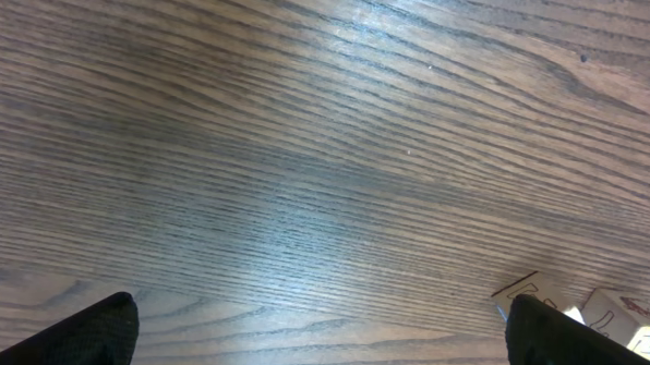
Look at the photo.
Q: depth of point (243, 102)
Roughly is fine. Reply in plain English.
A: From where the picture was taken, point (243, 102) is about 150mm away.
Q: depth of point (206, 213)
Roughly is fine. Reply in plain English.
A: From where the picture was taken, point (206, 213) is about 168mm away.
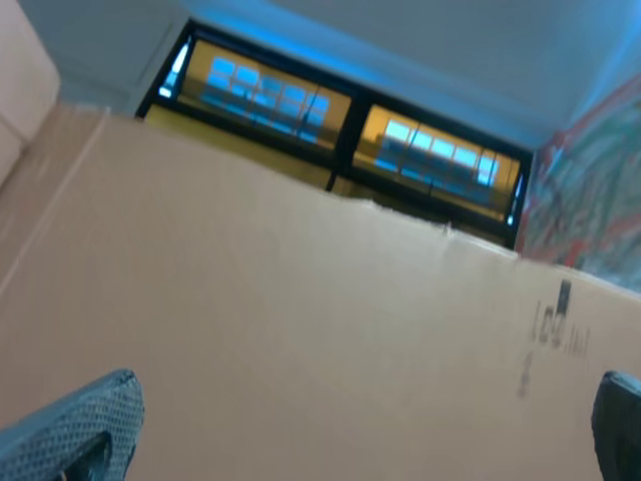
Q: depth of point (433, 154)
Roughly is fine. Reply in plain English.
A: From where the picture was taken, point (433, 154) is about 2829mm away.
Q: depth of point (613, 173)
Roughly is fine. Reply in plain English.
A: From where the picture was taken, point (613, 173) is about 1821mm away.
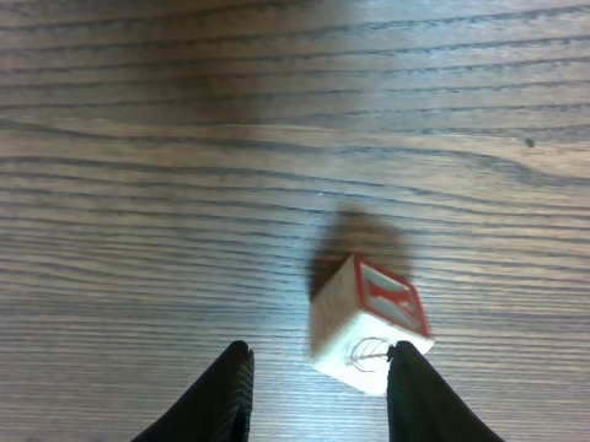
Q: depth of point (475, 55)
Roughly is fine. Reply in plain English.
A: From where the picture was taken, point (475, 55) is about 112mm away.
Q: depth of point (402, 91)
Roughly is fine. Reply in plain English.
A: From where the picture was taken, point (402, 91) is about 117mm away.
